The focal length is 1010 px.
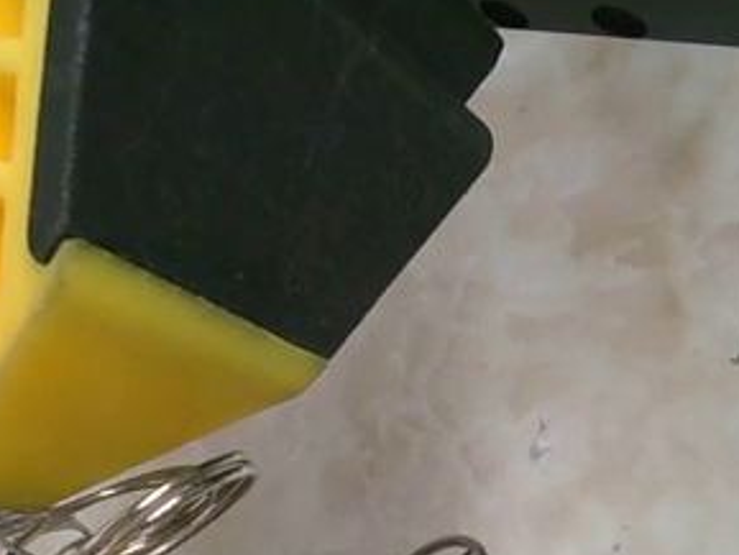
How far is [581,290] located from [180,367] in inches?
11.66

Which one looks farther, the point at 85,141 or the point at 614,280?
the point at 614,280

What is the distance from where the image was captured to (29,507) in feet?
0.357

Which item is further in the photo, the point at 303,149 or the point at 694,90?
the point at 694,90

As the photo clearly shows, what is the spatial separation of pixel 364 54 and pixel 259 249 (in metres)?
0.022

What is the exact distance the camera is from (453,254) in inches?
16.34

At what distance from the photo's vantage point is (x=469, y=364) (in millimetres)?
384

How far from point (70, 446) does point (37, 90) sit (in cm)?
3.7

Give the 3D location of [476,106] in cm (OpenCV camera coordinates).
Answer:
(4.6, -7.4, 45.1)

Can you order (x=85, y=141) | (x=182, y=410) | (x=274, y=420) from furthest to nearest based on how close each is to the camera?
(x=274, y=420)
(x=182, y=410)
(x=85, y=141)

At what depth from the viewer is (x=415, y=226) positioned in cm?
11.2

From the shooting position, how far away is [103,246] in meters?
0.083

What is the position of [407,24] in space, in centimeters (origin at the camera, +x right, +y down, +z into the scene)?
(0.4, -2.7, 11.1)

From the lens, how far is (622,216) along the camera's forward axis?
38.3 centimetres

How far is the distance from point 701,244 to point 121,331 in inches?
12.00

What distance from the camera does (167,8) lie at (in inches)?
3.27

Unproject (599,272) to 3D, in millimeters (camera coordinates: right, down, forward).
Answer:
(84, -1, 375)

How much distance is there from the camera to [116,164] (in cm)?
8.3

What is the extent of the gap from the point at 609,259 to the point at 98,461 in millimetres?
296

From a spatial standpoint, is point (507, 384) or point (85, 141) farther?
point (507, 384)

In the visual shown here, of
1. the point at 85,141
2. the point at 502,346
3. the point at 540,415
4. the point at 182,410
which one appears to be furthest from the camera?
the point at 502,346

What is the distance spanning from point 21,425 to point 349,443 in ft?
1.000

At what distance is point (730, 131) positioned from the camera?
378 mm
